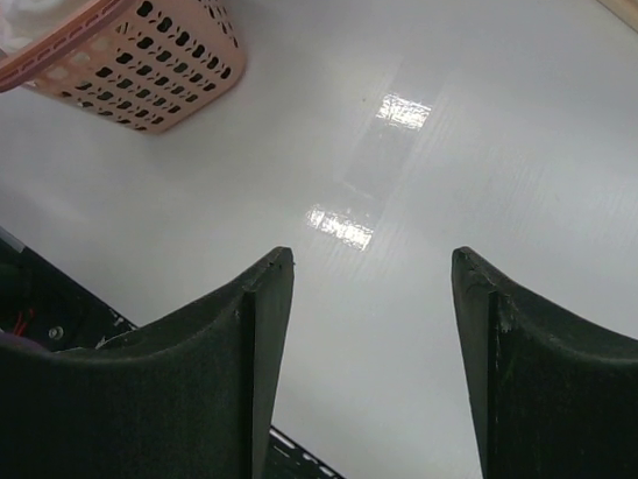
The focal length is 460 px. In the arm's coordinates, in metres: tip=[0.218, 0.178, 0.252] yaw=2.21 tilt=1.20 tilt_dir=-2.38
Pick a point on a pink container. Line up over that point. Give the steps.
Pink container: pixel (149, 50)
Spot straight below the gripper: (463, 308)
Gap right in the image ≈ -0.239 m
Gap up in the image ≈ 0.212 m
Image right, in the arm's axes = (cos(yaw), sin(yaw)) = (cos(2.21), sin(2.21)) = (-0.597, 0.803)
Image up, in the arm's axes = (-sin(yaw), cos(yaw)) = (-0.803, -0.597)
Move = gap right × image right + gap up × image up = -0.239 × (-0.597, 0.803) + 0.212 × (-0.803, -0.597) = (-0.028, -0.318) m
New position = tip + move = (0.218, 0.178) + (-0.028, -0.318) = (0.190, -0.140) m
Distance to move = √((-0.028)² + (-0.318)²) = 0.319 m
Lined up already (within 0.02 m)? 0.319 ≥ 0.02, so no
